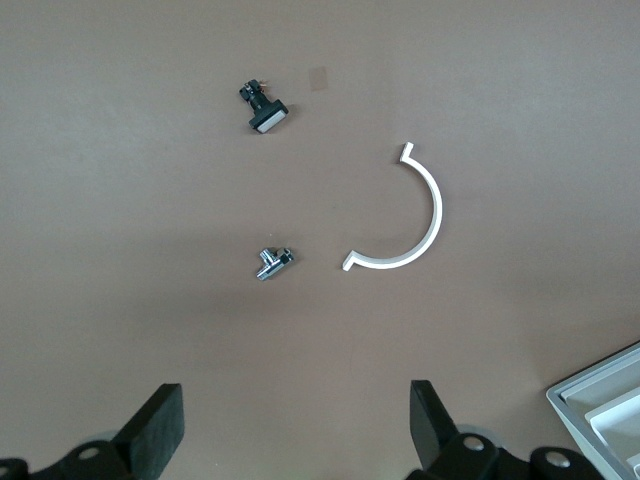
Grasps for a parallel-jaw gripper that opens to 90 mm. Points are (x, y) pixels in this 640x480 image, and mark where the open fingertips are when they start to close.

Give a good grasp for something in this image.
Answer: [[238, 127], [293, 93]]

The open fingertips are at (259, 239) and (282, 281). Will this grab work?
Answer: Yes

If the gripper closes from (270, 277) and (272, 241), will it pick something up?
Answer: No

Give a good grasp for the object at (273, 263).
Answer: [[259, 244], [282, 274]]

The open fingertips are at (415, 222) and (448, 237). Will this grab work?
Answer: Yes

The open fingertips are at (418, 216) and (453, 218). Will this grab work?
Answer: Yes

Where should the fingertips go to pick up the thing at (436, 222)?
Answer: [[420, 229], [439, 239]]

